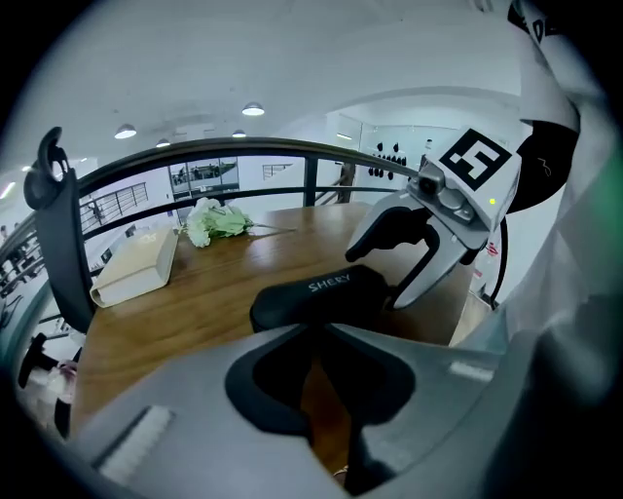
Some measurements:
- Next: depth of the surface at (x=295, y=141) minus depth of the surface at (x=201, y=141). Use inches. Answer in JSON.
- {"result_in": 7.3}
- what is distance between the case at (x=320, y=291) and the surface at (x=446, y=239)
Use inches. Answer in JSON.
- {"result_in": 5.2}
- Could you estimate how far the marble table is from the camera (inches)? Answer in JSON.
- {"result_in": null}
